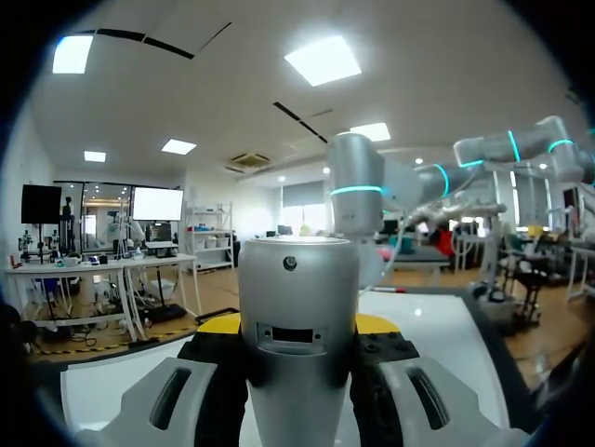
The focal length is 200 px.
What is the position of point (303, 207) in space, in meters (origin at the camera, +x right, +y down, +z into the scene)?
(0.042, -0.671, 5.712)

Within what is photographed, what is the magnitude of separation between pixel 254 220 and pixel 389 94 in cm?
492.3

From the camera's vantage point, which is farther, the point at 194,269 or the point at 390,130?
the point at 390,130

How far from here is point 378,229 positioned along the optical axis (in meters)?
0.332

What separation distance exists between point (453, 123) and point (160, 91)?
13.739 feet

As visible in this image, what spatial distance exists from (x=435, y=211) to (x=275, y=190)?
549.6cm

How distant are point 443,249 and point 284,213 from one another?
4421 mm

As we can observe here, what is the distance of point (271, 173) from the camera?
4999 mm

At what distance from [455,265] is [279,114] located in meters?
4.712

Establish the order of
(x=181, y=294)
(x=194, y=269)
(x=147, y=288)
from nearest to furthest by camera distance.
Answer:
(x=194, y=269) < (x=181, y=294) < (x=147, y=288)

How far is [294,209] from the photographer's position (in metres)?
5.812

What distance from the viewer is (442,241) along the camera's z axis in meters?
3.332

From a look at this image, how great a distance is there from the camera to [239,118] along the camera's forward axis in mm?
2474

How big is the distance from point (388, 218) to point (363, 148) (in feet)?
16.148

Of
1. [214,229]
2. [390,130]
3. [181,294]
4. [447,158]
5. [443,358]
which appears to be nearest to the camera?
[443,358]

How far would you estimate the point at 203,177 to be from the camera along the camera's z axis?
4598 millimetres

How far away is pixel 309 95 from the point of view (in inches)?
80.29

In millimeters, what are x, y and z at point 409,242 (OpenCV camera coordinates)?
(1080, 123, 1775)

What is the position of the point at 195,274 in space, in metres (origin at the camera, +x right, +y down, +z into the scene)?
(-1.091, 0.450, 1.778)

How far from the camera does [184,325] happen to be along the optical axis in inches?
65.92

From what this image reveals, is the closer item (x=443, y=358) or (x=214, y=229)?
(x=443, y=358)

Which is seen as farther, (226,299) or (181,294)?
(226,299)

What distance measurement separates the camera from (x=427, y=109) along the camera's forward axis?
6.526 feet
